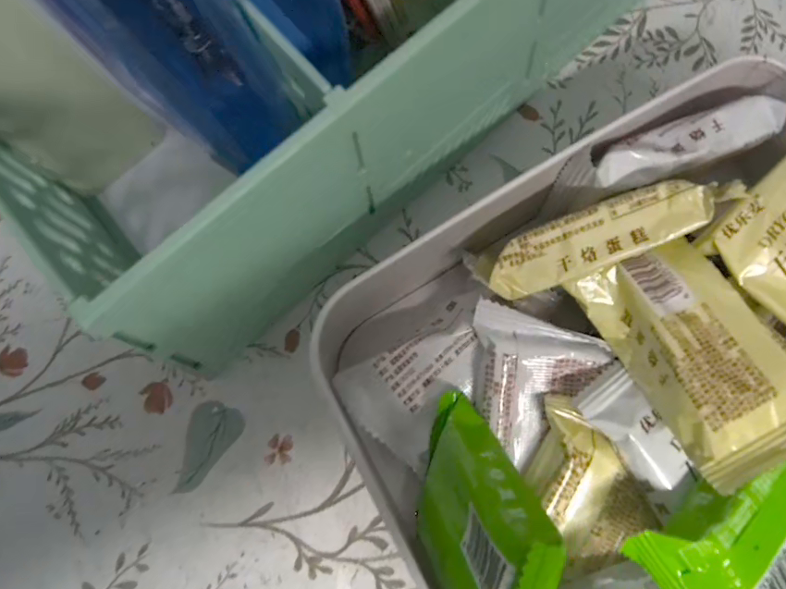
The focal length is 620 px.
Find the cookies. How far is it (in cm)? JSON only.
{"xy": [705, 359], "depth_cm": 17.8}
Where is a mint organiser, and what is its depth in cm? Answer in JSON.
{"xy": [435, 120], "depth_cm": 21.3}
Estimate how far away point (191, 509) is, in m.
0.22
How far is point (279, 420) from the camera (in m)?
0.23
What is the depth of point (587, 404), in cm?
18.9
